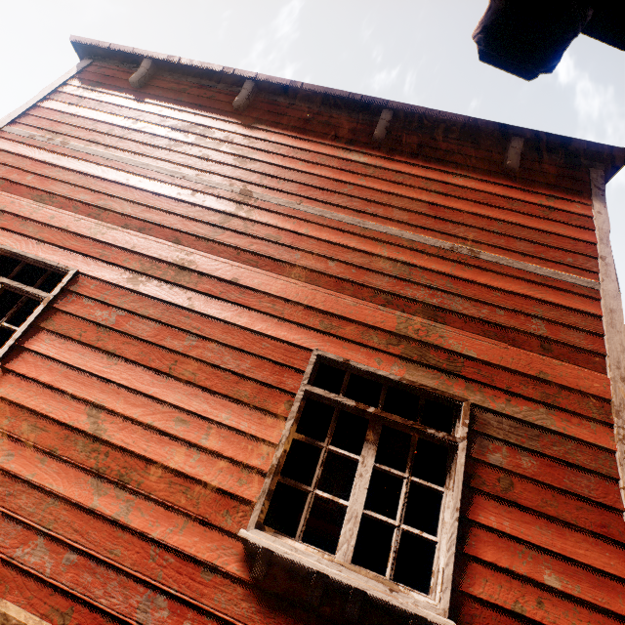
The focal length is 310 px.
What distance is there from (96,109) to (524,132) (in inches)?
238

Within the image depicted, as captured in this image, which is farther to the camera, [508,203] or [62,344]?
[508,203]

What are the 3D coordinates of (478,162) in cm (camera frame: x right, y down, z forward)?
(221, -200, 418)

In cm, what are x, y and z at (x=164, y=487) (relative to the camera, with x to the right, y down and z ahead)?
(-111, 132, 235)

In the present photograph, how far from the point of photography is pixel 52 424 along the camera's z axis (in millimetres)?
2562

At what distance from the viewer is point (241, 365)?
2.81 m

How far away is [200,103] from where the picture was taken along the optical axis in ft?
15.5

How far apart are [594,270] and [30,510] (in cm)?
551

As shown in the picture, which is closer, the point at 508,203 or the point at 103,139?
the point at 508,203

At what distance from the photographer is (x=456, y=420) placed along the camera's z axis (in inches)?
104

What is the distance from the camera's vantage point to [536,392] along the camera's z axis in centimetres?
274

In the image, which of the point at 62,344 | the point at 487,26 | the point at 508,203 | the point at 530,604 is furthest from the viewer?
the point at 508,203

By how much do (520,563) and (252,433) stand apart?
6.91ft

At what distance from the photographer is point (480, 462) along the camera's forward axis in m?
2.48

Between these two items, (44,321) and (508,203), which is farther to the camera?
(508,203)

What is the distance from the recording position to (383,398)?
2.74 metres

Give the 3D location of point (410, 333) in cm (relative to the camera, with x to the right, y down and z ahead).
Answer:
(93, 20, 297)

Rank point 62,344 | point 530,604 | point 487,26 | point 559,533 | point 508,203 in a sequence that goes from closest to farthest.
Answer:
point 487,26
point 530,604
point 559,533
point 62,344
point 508,203

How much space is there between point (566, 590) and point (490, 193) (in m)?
3.84

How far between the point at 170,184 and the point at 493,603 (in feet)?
16.3

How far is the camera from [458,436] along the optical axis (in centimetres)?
255

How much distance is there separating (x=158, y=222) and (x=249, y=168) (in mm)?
1340

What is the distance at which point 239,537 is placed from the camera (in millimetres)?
2221
